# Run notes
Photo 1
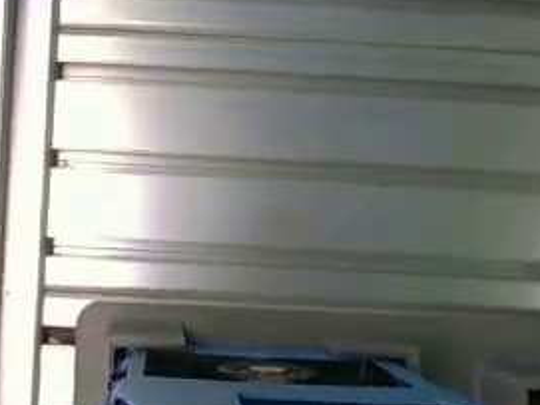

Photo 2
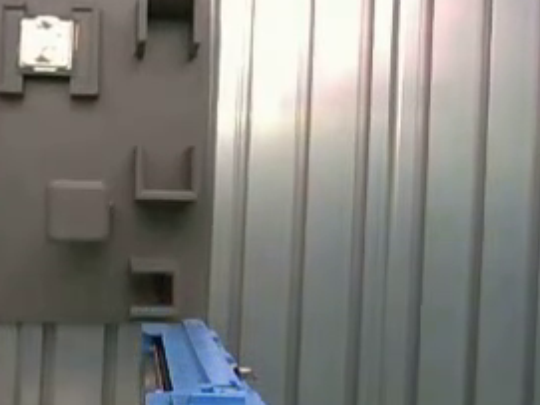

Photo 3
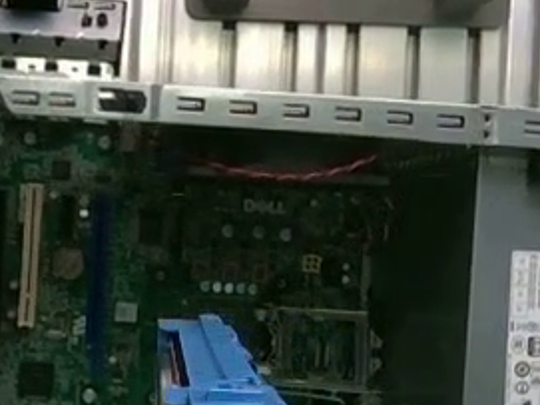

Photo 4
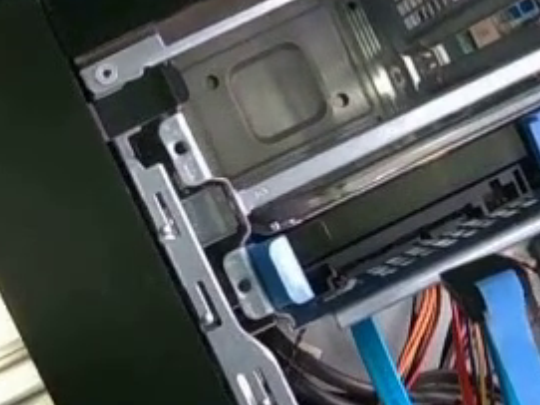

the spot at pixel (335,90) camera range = 358 mm
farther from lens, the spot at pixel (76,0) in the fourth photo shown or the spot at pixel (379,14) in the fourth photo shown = the spot at pixel (379,14) in the fourth photo shown
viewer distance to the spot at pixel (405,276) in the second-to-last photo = 445 mm
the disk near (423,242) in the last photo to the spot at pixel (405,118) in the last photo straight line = 31 mm
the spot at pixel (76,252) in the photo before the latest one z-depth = 465 mm
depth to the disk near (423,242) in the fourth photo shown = 205 mm
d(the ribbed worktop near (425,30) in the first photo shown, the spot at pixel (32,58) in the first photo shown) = 178 mm
